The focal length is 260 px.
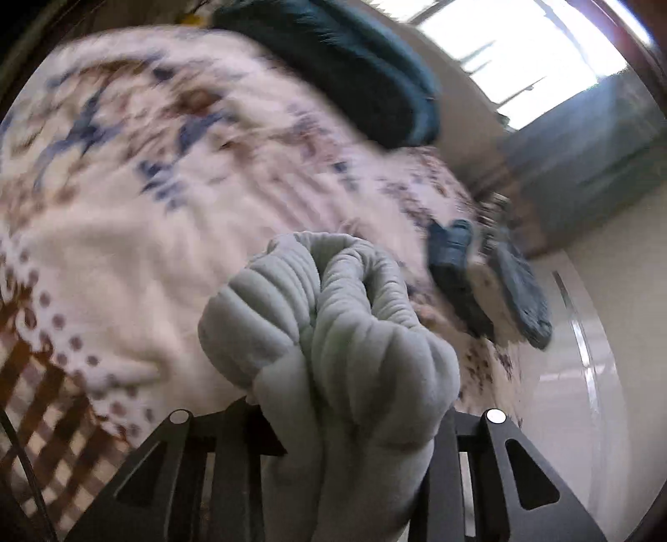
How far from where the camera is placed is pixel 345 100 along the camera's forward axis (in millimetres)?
582

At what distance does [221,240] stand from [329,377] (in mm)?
205

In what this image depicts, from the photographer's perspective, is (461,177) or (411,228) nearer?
(411,228)

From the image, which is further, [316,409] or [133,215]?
[133,215]

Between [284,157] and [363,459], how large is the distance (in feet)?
1.24

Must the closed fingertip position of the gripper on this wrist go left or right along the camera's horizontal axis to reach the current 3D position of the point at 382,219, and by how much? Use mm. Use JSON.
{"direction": "right", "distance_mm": 93}

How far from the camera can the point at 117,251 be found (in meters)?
0.15

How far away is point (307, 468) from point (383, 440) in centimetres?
2.8

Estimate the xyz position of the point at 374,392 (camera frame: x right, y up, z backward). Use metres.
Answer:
(0.010, -0.029, -0.063)

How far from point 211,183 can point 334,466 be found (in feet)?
0.92

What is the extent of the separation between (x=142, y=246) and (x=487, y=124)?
1770 millimetres

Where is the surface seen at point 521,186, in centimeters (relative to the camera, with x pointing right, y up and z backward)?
(118.5, 61.8, -120.4)

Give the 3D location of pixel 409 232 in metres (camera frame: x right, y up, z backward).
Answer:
(0.164, 0.114, -0.537)

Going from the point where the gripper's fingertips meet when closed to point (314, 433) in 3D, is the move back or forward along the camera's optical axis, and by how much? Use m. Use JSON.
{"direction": "back", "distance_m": 0.061}

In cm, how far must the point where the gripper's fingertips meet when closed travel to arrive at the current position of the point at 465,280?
47.0

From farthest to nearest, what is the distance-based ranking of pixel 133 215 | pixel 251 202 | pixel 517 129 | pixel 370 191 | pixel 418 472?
pixel 517 129, pixel 370 191, pixel 251 202, pixel 133 215, pixel 418 472

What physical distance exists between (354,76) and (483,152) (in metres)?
1.17

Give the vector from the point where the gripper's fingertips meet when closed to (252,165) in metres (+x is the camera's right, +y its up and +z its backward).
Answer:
(-0.106, 0.189, -0.164)

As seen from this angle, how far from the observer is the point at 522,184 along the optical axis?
3.917ft

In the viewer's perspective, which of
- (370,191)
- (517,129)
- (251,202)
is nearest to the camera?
(251,202)

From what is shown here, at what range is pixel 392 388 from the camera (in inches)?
2.39

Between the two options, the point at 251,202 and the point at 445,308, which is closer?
the point at 251,202

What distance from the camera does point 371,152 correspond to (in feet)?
1.91

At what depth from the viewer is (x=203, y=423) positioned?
70 mm

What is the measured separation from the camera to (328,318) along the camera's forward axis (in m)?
0.08

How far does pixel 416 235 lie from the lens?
0.56 m

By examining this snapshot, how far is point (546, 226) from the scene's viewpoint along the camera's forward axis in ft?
4.02
